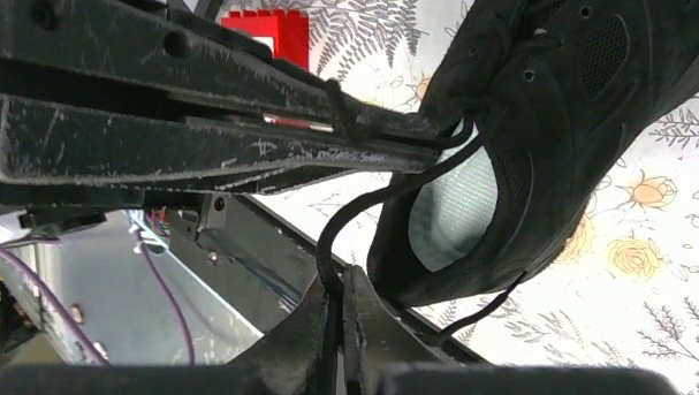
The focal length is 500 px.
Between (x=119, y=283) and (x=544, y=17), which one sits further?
(x=119, y=283)

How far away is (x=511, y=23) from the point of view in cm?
19.2

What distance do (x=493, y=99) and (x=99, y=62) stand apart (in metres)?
0.14

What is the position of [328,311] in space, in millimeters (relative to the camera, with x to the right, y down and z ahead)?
(-4, 24, 103)

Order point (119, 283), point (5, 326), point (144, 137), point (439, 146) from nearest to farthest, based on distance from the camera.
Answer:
point (144, 137) → point (439, 146) → point (119, 283) → point (5, 326)

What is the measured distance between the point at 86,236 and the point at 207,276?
0.30 metres

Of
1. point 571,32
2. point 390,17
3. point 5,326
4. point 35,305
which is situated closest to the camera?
point 571,32

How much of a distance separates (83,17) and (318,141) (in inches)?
2.73

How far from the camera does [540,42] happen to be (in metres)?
0.19

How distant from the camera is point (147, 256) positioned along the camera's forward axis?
609mm

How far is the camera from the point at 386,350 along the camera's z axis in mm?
80

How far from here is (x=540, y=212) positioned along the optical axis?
21.8 cm

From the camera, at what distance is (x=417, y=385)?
33mm

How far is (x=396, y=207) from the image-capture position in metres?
0.26

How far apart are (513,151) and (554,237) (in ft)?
0.20

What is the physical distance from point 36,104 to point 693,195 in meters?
0.28

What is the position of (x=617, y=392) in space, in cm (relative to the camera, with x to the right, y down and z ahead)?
(1.7, 1.3, 3.2)

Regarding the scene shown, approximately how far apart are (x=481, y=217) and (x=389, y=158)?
0.12 meters

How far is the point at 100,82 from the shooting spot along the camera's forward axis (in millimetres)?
136

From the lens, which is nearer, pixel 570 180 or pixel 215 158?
pixel 215 158

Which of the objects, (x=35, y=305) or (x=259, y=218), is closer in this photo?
(x=259, y=218)

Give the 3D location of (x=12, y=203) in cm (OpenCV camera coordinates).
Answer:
(-9.2, 0.2, 13.3)

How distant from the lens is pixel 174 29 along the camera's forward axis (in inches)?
5.45
